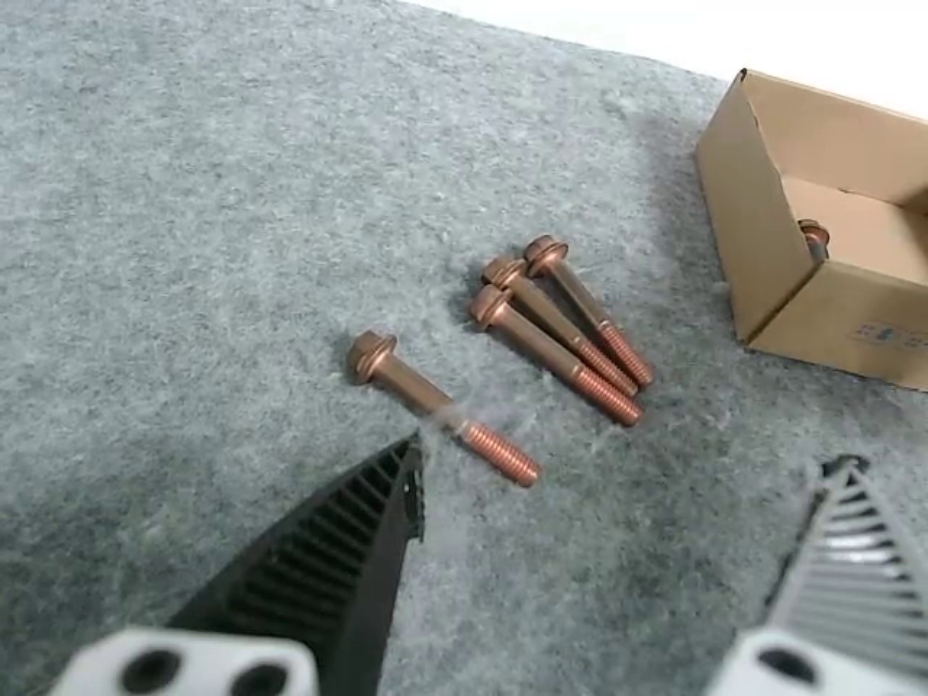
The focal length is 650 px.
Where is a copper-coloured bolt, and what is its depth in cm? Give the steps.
Pixel: (490, 308)
Edge pixels: (479, 294), (623, 424)
Size in the image = √((623 − 479)² + (424 − 294)²) = 194 px
True size ≈ 7.2 cm
Depth = focal length × true size ÷ size in the image = 650 × 7.2 ÷ 194 = 24.1 cm
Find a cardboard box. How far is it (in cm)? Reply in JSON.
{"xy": [788, 152], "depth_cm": 37.6}
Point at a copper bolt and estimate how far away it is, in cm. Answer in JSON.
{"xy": [545, 254], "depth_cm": 27.3}
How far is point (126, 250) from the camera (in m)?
0.240
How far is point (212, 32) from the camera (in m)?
0.344
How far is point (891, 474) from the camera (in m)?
0.260
